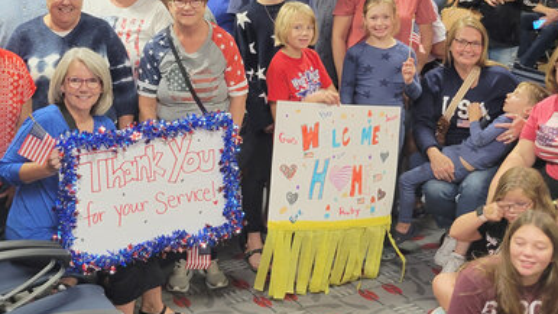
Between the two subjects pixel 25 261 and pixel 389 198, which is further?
pixel 389 198

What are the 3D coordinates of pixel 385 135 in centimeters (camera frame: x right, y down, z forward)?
(51, -11, 422)

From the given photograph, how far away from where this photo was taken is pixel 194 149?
3.67m

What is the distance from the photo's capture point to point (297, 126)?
4.01 metres

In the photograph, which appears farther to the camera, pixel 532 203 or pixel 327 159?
pixel 327 159

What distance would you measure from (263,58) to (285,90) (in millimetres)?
286

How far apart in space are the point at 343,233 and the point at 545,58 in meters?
3.04

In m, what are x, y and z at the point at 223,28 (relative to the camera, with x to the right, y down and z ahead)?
(-0.29, -0.68, 4.49)

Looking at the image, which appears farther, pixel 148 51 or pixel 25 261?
pixel 148 51

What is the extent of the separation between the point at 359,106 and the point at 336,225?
0.59m

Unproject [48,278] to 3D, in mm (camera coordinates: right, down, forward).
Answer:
(-867, 455, 3244)

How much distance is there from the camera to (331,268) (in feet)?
14.3

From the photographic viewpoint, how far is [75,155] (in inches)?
131

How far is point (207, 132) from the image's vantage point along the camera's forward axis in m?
3.71

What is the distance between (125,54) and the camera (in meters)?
3.83

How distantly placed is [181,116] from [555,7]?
3617 millimetres

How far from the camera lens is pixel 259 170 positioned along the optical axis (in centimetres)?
444

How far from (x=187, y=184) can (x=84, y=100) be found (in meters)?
0.57

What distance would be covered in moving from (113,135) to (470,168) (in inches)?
76.1

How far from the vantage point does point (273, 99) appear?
13.8ft

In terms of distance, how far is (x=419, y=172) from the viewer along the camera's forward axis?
4661 millimetres
